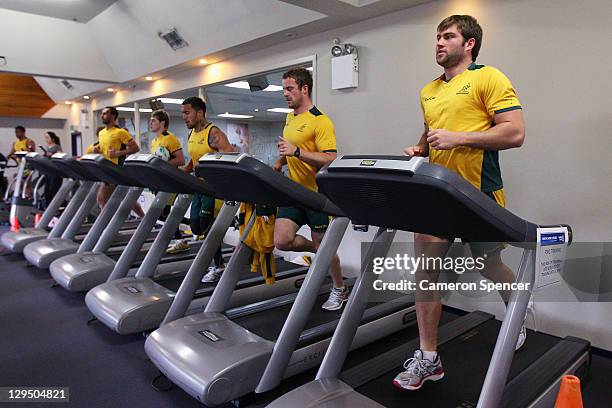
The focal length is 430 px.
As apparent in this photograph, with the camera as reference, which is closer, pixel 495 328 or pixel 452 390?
pixel 452 390

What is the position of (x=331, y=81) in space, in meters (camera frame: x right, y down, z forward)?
(0.23, -1.12, 3.91)

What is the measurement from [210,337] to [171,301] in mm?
784

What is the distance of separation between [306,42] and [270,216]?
2.28 m

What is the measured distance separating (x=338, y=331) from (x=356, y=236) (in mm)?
2145

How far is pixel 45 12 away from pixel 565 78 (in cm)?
648

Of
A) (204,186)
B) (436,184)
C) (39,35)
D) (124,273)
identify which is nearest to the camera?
(436,184)

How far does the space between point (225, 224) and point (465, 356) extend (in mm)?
1560

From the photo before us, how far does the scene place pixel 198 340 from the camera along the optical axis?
80.6 inches

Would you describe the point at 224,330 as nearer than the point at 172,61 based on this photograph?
Yes

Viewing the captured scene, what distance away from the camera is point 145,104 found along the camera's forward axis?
7.40 metres

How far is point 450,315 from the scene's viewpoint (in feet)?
10.5

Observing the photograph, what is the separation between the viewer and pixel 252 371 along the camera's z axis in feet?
6.37

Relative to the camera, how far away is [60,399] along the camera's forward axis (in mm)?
2027

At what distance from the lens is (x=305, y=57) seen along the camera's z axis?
13.5 feet

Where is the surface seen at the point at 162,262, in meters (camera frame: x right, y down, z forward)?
(-1.31, 0.53, 3.92)

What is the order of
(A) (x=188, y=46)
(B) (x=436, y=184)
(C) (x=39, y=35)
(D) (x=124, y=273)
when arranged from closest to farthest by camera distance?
(B) (x=436, y=184) → (D) (x=124, y=273) → (A) (x=188, y=46) → (C) (x=39, y=35)

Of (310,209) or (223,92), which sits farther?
(223,92)

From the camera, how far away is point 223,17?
4461mm

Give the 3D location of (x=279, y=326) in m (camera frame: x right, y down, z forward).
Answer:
(-0.16, 0.74, 2.58)

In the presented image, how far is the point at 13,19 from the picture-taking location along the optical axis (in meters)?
5.94

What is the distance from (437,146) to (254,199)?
913 millimetres

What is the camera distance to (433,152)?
206cm
